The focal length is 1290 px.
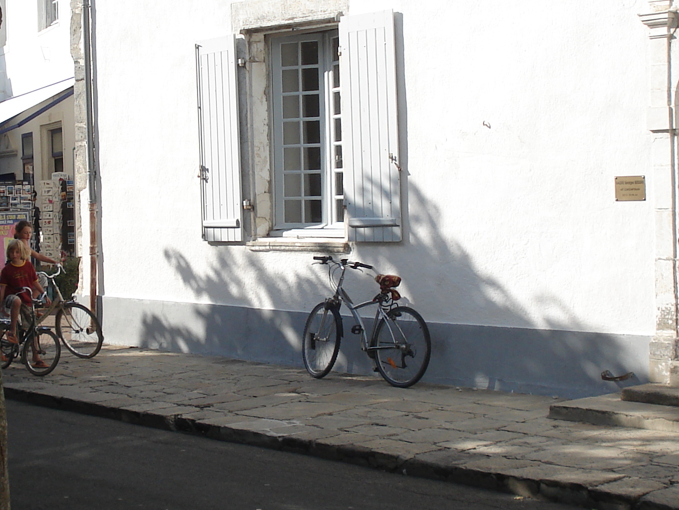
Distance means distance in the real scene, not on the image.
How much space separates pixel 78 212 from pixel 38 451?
6.47 meters

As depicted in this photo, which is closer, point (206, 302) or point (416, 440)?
point (416, 440)

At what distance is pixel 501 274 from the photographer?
10.6 m

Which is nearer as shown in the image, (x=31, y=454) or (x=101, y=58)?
(x=31, y=454)

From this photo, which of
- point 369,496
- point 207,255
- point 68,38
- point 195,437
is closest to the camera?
point 369,496

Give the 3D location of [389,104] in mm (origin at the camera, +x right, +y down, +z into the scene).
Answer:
(430, -1307, 11253)

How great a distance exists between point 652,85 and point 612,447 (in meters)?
2.76

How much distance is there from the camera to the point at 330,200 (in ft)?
40.5

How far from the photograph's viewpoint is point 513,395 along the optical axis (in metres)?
10.4

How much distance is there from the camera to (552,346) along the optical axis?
404 inches

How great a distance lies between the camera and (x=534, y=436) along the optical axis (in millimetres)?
8622

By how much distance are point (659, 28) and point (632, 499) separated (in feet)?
12.7

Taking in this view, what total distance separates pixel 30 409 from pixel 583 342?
458cm

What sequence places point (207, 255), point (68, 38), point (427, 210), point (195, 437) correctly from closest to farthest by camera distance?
point (195, 437)
point (427, 210)
point (207, 255)
point (68, 38)

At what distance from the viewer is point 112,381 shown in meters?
11.7

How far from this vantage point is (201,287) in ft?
43.4

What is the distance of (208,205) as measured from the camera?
1295cm

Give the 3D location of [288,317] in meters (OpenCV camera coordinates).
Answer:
(-0.49, 0.59, 12.31)

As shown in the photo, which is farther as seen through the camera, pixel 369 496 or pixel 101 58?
pixel 101 58

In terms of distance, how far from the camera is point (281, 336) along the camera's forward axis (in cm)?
1241

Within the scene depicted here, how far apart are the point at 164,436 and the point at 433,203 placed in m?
3.19

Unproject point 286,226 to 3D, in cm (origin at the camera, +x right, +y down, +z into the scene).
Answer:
(-53, -28, 1268)

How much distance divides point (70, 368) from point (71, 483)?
205 inches
